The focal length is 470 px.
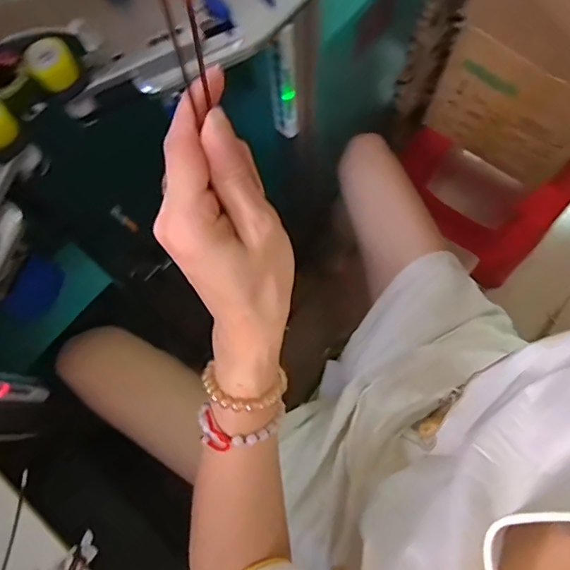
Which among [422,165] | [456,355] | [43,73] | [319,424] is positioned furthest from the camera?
[422,165]

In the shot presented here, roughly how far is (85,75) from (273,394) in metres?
0.34

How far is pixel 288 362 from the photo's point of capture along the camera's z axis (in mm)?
1205

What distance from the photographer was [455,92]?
2.201ft

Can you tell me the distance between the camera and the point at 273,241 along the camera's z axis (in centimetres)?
24.9

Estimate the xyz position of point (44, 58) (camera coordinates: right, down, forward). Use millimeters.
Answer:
(-203, -191, 398)

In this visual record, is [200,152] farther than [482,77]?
No

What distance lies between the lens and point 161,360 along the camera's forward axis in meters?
0.60

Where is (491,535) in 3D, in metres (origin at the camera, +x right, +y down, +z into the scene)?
(0.092, 0.112, 0.211)

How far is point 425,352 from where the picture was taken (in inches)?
20.84

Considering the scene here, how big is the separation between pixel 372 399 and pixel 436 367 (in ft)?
0.27

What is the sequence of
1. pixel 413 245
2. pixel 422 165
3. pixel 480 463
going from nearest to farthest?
pixel 480 463 → pixel 413 245 → pixel 422 165

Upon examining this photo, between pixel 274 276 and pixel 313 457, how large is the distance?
0.36m

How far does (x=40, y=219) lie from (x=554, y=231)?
4.000 ft

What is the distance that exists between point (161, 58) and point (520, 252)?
2.907 feet

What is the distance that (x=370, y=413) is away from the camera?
21.14 inches

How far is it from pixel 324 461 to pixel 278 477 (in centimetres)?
21.2

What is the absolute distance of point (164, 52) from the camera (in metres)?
0.43

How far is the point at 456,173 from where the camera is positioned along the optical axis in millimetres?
1043

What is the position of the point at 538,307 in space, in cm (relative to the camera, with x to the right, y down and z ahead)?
(71.7, 6.5, 132.8)

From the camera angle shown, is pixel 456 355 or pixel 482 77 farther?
pixel 482 77

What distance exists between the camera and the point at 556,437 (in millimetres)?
280

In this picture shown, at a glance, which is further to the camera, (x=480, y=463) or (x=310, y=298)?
(x=310, y=298)
